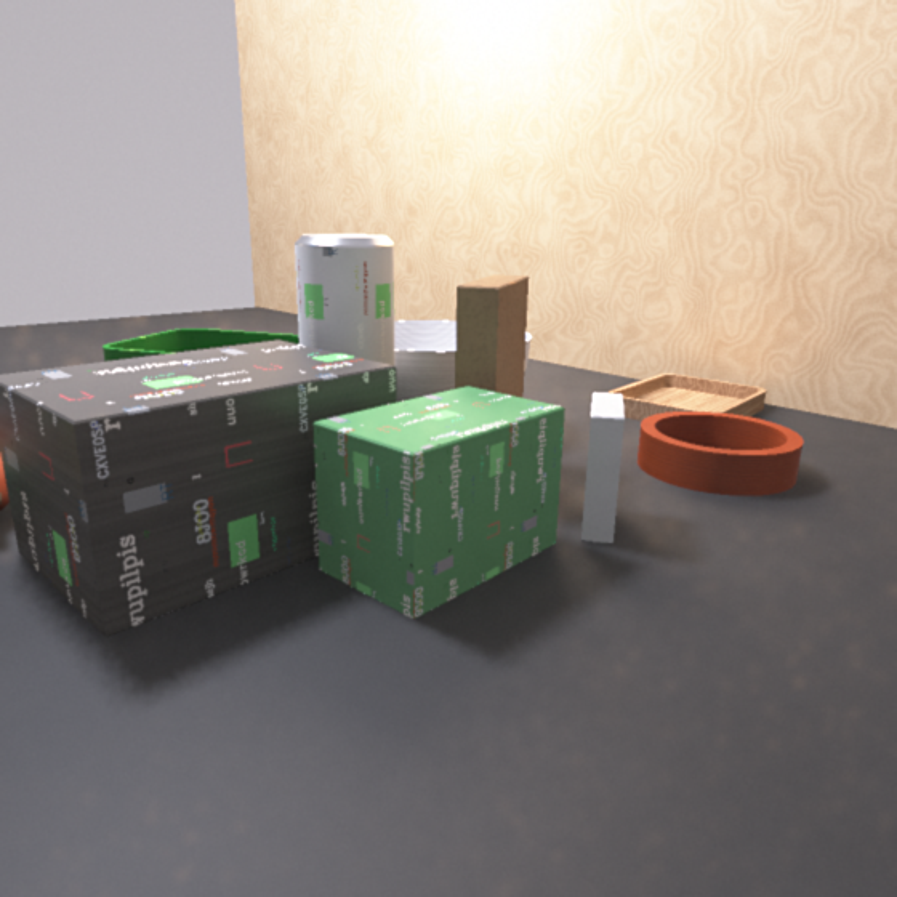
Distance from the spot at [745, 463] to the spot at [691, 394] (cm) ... 23.1 cm
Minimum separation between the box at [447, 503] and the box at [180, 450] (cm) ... 1.0 cm
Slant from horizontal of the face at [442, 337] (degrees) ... 83°
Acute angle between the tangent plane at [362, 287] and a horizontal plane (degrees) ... 90°
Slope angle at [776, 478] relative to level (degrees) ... 90°
